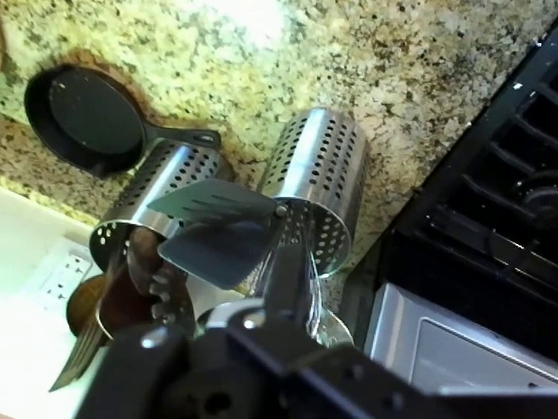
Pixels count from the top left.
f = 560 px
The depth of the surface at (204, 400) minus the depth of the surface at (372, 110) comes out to -22 inches.
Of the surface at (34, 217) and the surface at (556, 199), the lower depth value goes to the surface at (556, 199).
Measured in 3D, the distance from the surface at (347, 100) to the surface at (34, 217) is 17 inches.
